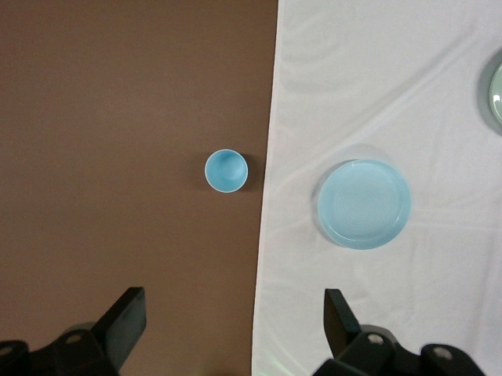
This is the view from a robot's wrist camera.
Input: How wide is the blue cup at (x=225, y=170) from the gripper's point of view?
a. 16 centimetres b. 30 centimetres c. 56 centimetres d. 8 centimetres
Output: d
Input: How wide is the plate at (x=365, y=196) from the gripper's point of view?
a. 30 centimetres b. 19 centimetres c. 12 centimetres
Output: b
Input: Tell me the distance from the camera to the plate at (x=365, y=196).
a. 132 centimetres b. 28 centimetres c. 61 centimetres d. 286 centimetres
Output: c
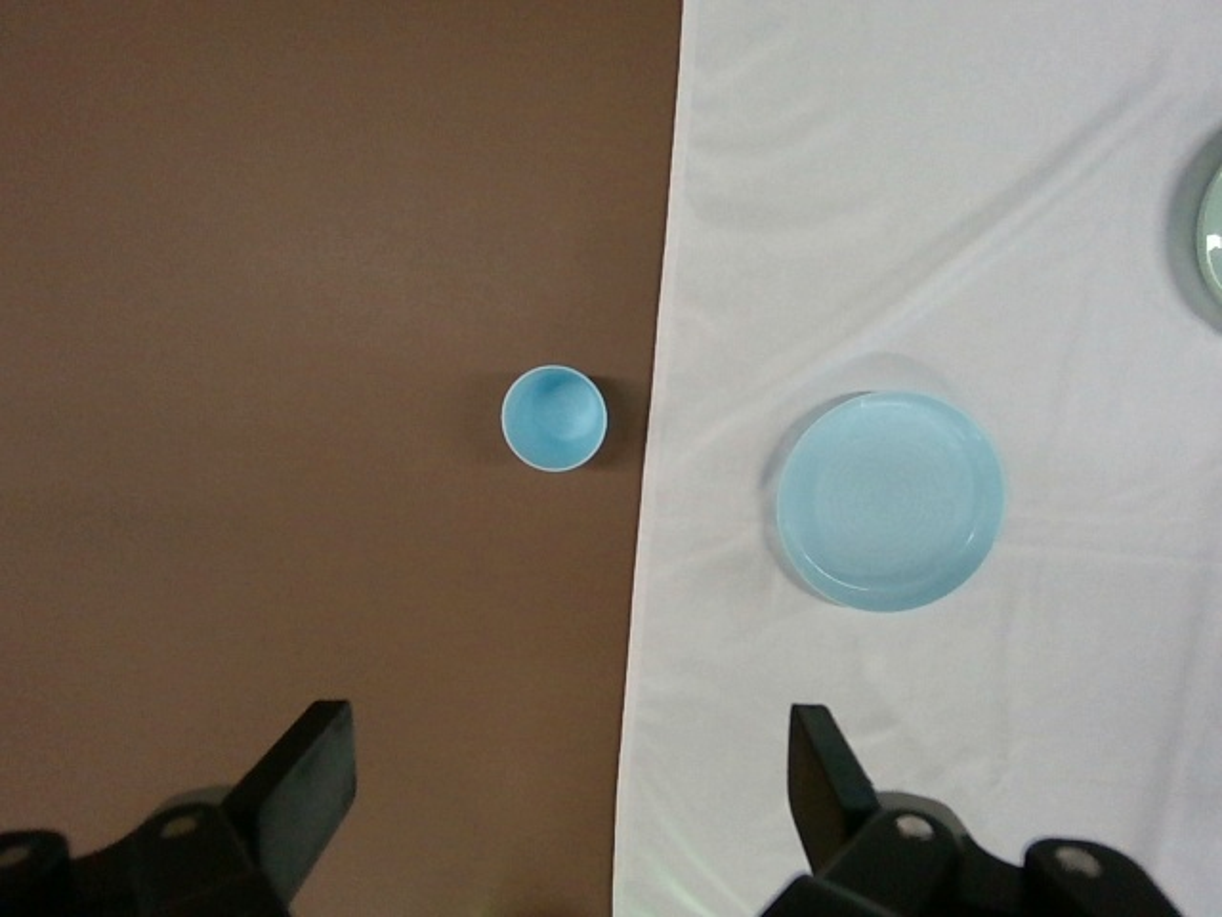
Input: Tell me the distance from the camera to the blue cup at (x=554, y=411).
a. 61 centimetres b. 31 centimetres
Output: a
